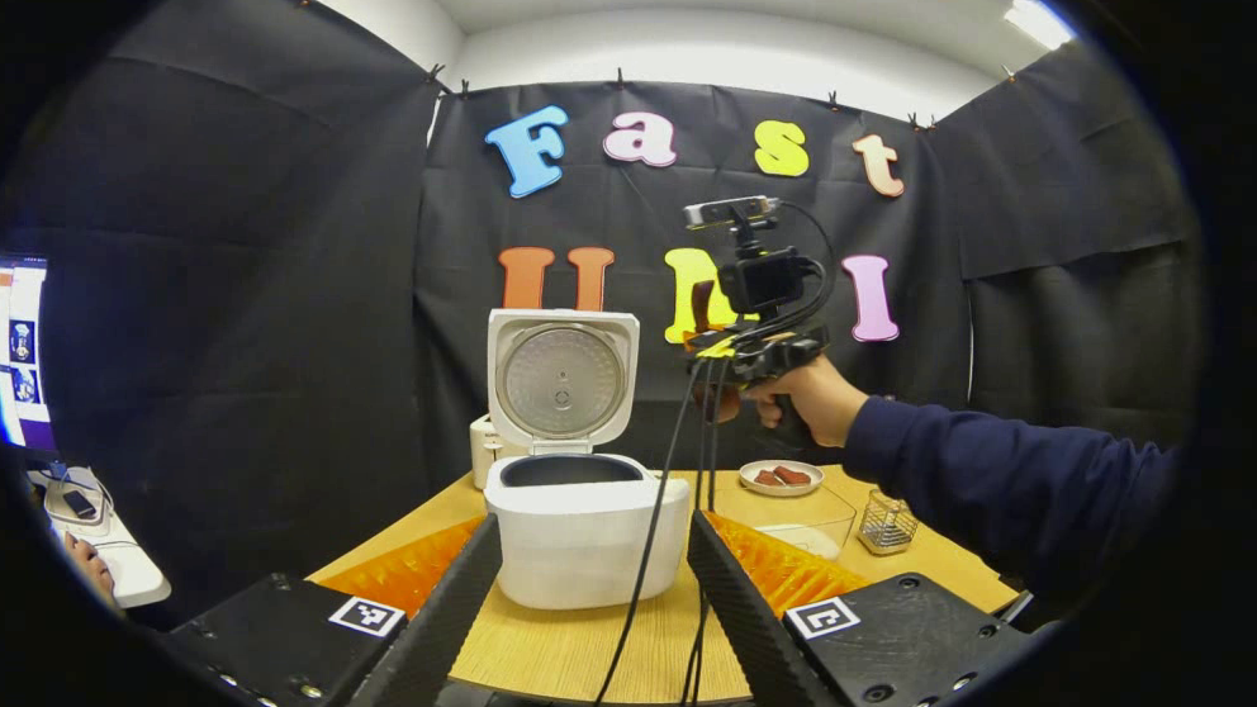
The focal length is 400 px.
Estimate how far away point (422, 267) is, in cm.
103.2
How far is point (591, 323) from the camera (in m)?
0.591
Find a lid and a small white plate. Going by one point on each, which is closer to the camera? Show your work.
Lid: at (559, 351), depth ~ 58.3 cm
Small white plate: at (762, 465), depth ~ 89.2 cm
Depths: 58.3 < 89.2
Closer: lid
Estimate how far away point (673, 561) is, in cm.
38.0
